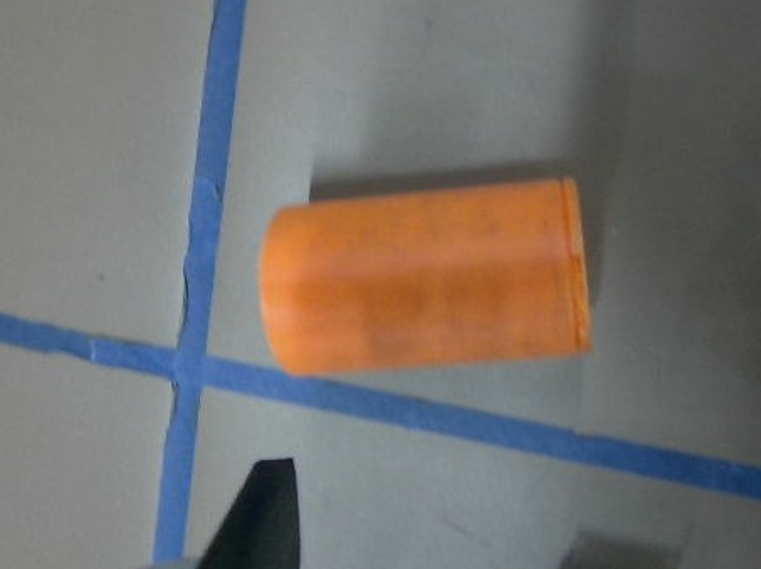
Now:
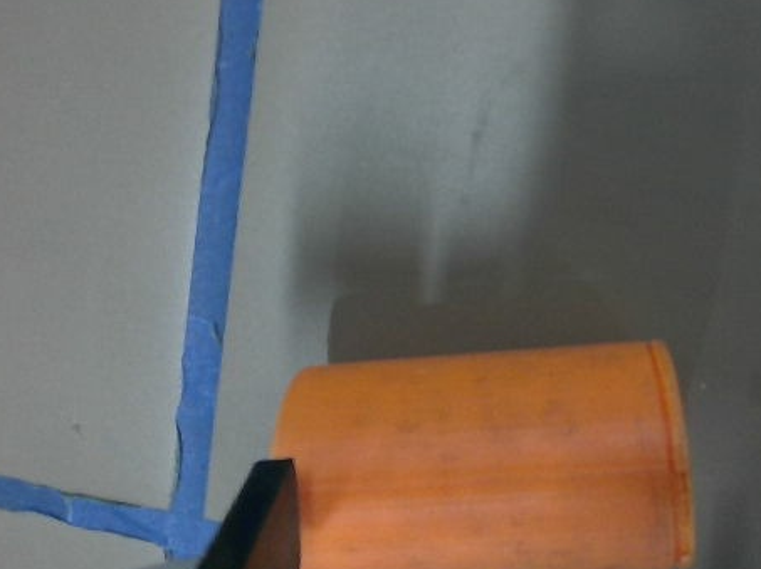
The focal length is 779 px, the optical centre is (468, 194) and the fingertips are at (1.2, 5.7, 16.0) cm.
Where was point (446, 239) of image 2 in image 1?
[403, 109]
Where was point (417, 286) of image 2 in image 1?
[380, 150]
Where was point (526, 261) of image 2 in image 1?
[468, 126]
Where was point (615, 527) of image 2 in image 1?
[526, 302]
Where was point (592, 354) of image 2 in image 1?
[514, 185]
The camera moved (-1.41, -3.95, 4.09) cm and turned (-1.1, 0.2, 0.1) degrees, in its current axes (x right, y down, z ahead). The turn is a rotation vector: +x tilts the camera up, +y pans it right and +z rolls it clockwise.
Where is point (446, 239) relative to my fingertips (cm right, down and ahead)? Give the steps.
Same point in image 1: (403, 109)
Lens distortion: small
Without the rotation = (403, 109) rotated by (1.1, -0.2, -0.1) degrees = (400, 94)
Parallax in y = 94 - 239 = -145 px
Pixels from centre = 94 - 194 = -100 px
Depth = (focal length * move down - pixels from centre * move ahead) / parallax = (779 * (-3.95) - (-100) * 4.09) / (-145) = (-3077.05 - (-409)) / (-145) = -2668.05 / (-145) = 18.4 cm
Right of the camera = (x - centre x) * depth / focal length = (446 - 468) * 18.4 / 779 = -0.5 cm
Down from the camera = (y - centre y) * depth / focal length = (239 - 194) * 18.4 / 779 = 1.1 cm
Offset = (right, down, depth) - fingertips = (-0.5, 1.1, 18.4) - (1.2, 5.7, 16.0) = (-1.7, -4.6, 2.4) cm
Would the fingertips close on that exact spot? no
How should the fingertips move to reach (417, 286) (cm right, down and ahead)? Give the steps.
Same point in image 1: (380, 150)
Lens distortion: small
Without the rotation = (380, 150) rotated by (1.1, -0.2, -0.1) degrees = (377, 135)
Parallax in y = 135 - 286 = -151 px
Pixels from centre = 135 - 194 = -59 px
Depth = (focal length * move down - pixels from centre * move ahead) / parallax = (779 * (-3.95) - (-59) * 4.09) / (-151) = (-3077.05 - (-241.31)) / (-151) = -2835.74 / (-151) = 18.8 cm
Right of the camera = (x - centre x) * depth / focal length = (417 - 468) * 18.8 / 779 = -1.2 cm
Down from the camera = (y - centre y) * depth / focal length = (286 - 194) * 18.8 / 779 = 2.2 cm
Offset = (right, down, depth) - fingertips = (-1.2, 2.2, 18.8) - (1.2, 5.7, 16.0) = (-2.4, -3.5, 2.8) cm
Would the fingertips close on that exact spot? no
